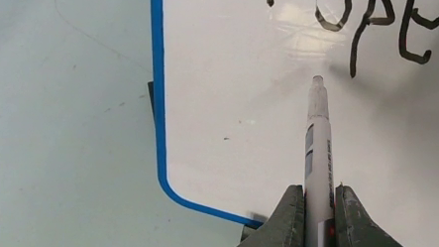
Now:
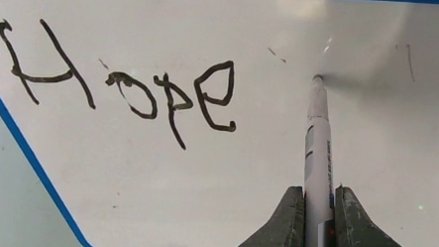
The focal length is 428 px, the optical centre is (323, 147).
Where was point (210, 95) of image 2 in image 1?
[420, 13]
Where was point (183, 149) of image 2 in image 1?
[351, 76]
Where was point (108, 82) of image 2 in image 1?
out of view
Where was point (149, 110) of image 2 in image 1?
[336, 19]
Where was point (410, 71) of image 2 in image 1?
out of view
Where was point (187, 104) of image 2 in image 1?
[387, 19]
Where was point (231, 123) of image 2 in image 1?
[426, 53]
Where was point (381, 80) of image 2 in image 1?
out of view
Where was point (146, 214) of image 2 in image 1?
[258, 155]
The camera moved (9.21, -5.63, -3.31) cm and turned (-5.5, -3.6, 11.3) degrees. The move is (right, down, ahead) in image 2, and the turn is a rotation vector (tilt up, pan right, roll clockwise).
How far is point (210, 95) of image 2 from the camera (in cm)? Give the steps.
Match in image 1: (420, 13)
Lens distortion: small
With the camera's turn undone = (420, 13) rotated by (5.5, 3.6, -11.3) degrees = (419, -56)
Parallax in x = 419 − 210 = 209 px
Pixels from centre = 419 − 323 = 96 px
Depth = (focal length × move right − pixels from centre × move ahead) / parallax = (428 × 9.21 − 96 × (-3.31)) / 209 = (3941.88 − (-317.76)) / 209 = 4259.64 / 209 = 20.4 cm
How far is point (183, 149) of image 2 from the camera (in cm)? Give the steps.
Match in image 1: (351, 76)
Lens distortion: small
With the camera's turn undone = (351, 76) rotated by (5.5, 3.6, -11.3) degrees = (360, 26)
Parallax in x = 360 − 183 = 177 px
Pixels from centre = 360 − 323 = 37 px
Depth = (focal length × move right − pixels from centre × move ahead) / parallax = (428 × 9.21 − 37 × (-3.31)) / 177 = (3941.88 − (-122.47)) / 177 = 4064.35 / 177 = 23.0 cm
